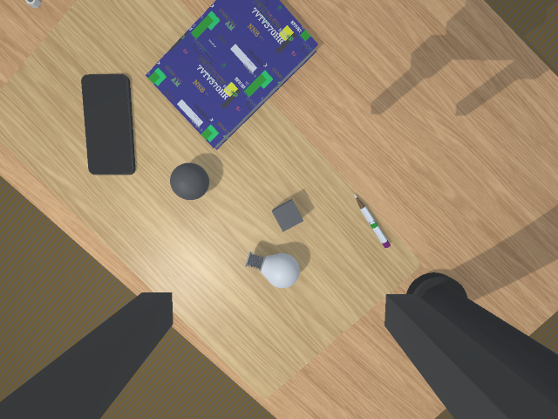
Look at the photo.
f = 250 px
What's the distance from my viewpoint to the bulb at (276, 268)? Answer: 14.4 in
What's the distance to the pencil at (373, 223) from the camera position? Answer: 15.5 in
The phone at (108, 124) — depth? Answer: 15.5 in
Along the viewing direction, how far away is the book at (231, 64)? Answer: 14.5 in
Find the distance between pixel (506, 50) and the camera. Answer: 14.7 in
Depth of the ball at (189, 181) from the viewer? Answer: 13.8 in
